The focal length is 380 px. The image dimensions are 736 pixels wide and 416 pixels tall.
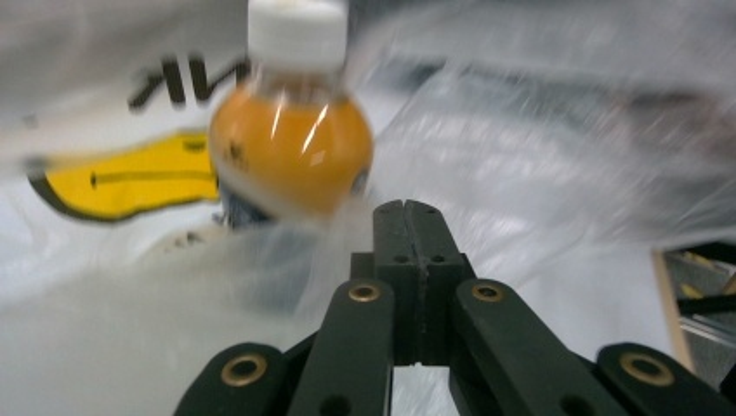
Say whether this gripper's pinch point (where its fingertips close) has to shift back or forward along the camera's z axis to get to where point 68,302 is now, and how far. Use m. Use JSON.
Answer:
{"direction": "forward", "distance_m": 0.092}

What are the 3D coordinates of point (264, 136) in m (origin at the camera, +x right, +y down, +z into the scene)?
(-0.033, -0.023, 0.121)

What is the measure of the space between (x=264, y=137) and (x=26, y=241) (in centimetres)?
21.4

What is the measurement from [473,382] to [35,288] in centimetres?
24.8

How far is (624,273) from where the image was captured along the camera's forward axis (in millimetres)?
305

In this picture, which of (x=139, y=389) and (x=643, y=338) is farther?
(x=643, y=338)

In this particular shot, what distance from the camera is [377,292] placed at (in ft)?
0.237

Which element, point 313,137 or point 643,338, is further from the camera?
point 643,338

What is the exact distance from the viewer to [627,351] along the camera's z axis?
0.198 feet

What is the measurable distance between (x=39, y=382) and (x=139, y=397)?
46 millimetres

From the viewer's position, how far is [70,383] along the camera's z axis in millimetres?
176

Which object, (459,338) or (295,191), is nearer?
(459,338)

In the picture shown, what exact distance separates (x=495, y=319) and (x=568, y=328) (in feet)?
0.748

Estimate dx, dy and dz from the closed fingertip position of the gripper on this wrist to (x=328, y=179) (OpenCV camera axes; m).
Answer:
(-0.023, -0.018, 0.019)

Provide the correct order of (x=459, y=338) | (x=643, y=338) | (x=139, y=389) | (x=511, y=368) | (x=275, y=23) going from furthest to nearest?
1. (x=643, y=338)
2. (x=139, y=389)
3. (x=275, y=23)
4. (x=459, y=338)
5. (x=511, y=368)

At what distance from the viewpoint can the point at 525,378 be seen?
50 mm

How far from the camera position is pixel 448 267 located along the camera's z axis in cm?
7.9

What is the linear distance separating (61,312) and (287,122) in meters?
0.180

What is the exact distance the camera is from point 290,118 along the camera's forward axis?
0.122 m

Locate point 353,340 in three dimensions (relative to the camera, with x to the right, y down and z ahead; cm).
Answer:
(-0.2, 2.1, 6.0)

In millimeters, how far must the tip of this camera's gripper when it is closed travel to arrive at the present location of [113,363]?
170

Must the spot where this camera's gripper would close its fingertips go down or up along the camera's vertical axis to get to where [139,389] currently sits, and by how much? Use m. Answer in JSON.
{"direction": "down", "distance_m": 0.080}

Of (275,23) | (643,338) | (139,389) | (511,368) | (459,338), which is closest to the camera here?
(511,368)

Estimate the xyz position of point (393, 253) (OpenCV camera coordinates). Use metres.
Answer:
(0.006, 0.010, 0.084)

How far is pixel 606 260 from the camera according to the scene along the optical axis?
0.313 m

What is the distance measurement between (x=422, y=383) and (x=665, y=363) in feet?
0.531

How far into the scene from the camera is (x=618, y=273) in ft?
0.998
